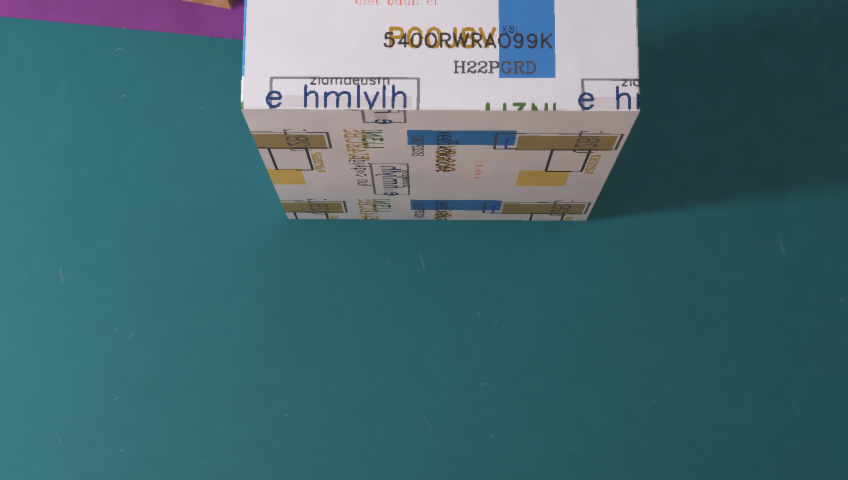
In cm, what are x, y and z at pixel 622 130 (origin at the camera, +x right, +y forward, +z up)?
(9.0, 65.2, 5.0)

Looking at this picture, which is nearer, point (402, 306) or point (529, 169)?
point (529, 169)

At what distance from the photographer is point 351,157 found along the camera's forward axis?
70.1 centimetres

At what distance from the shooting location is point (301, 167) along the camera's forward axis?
72.1 centimetres

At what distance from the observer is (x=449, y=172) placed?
0.728m

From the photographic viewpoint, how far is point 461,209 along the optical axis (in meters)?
0.809

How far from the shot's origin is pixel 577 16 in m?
0.631

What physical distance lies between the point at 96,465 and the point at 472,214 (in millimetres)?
255

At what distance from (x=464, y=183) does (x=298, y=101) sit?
151 mm

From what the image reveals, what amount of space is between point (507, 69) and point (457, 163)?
94 millimetres

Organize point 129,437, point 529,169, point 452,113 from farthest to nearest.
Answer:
point 129,437 → point 529,169 → point 452,113

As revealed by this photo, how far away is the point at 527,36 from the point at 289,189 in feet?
0.625

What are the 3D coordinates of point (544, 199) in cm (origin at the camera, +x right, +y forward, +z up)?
(6.6, 78.4, 2.2)

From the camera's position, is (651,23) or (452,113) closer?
(452,113)

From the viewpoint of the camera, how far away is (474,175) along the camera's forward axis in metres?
0.734

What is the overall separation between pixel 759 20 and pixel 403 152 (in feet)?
0.935

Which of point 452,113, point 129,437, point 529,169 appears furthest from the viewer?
point 129,437

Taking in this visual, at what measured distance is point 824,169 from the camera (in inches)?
33.13

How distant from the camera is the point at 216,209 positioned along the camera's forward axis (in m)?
0.838

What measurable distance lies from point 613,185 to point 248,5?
11.39 inches

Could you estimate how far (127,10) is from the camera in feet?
2.830

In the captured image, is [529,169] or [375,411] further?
[375,411]

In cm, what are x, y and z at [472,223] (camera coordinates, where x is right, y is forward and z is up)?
(2.8, 83.5, 1.0)
